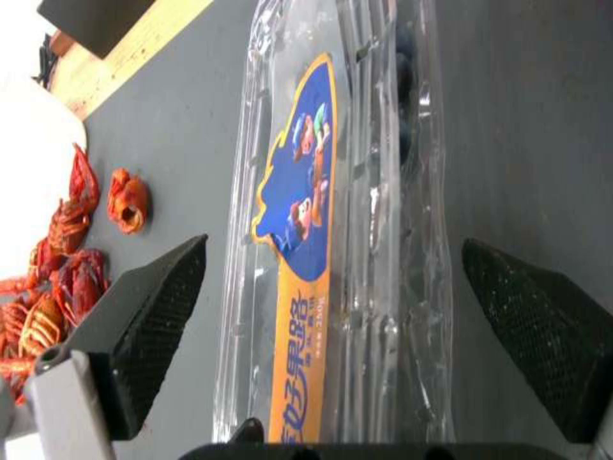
What depth does the camera see the spot at x=78, y=248 at? -> around 0.333m
What depth does the camera see the spot at x=414, y=415 at? -> around 0.127m
What depth does the camera see the spot at x=500, y=435 at? -> around 0.112m
What depth does the camera see the spot at x=490, y=414 at? -> around 0.114m
What depth does the camera see the spot at x=480, y=216 at? -> around 0.131m
What depth does the camera see the spot at x=209, y=285 at? -> around 0.213m
Estimate the camera's range to the spot at x=144, y=103. -> around 0.338m
